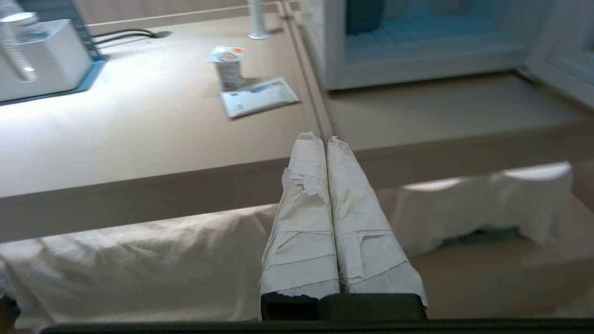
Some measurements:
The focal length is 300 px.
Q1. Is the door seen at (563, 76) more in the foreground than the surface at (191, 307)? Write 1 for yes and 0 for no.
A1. 1

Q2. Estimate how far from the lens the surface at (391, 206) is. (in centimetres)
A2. 73.2 centimetres

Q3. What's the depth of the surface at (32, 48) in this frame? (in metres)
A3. 0.553 metres

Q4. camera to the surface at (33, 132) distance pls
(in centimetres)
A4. 51.6 centimetres

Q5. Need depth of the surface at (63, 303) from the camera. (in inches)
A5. 29.4 inches

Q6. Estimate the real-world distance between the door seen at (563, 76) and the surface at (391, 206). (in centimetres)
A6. 40.4 centimetres

